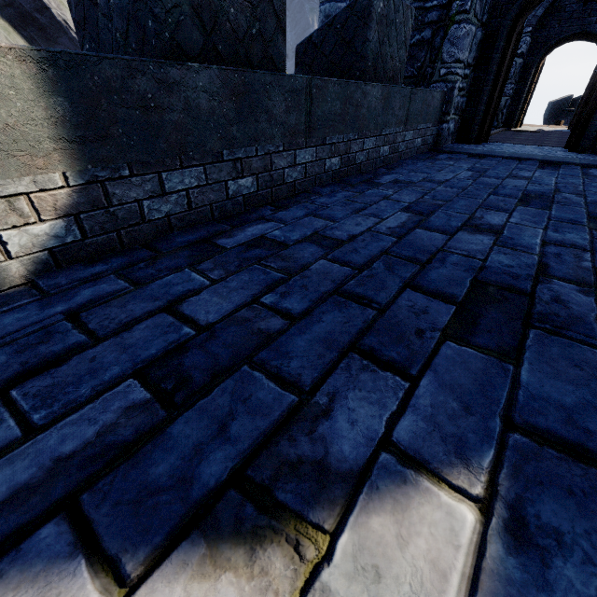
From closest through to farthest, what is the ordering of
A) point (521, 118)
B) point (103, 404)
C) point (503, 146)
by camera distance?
point (103, 404) → point (503, 146) → point (521, 118)

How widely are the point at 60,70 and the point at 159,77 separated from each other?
1.75 ft

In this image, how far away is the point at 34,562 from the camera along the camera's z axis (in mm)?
667

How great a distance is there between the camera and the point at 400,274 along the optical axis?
1.77m

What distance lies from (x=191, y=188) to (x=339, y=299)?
1500mm

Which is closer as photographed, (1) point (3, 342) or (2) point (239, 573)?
(2) point (239, 573)

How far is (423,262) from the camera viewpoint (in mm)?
1969

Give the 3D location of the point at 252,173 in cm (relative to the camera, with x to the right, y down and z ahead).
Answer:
(-41, -112, 268)

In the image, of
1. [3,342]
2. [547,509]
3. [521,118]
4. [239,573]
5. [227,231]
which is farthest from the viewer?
[521,118]

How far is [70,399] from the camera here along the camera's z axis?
1.01m

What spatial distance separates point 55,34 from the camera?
60312 millimetres

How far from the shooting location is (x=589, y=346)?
4.13 ft

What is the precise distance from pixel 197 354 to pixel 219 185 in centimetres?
170

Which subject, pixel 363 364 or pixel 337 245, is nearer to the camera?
pixel 363 364

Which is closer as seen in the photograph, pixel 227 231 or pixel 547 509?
pixel 547 509

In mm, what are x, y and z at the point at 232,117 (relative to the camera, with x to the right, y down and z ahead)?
(-510, -1407, 2314)

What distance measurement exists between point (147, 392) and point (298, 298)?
2.60 ft

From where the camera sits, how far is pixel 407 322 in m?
1.40

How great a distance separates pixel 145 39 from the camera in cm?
207

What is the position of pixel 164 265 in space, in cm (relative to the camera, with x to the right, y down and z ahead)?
(-84, -21, 188)

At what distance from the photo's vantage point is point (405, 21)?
4324 millimetres

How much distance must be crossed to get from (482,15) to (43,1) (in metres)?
89.8

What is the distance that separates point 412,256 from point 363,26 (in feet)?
11.9
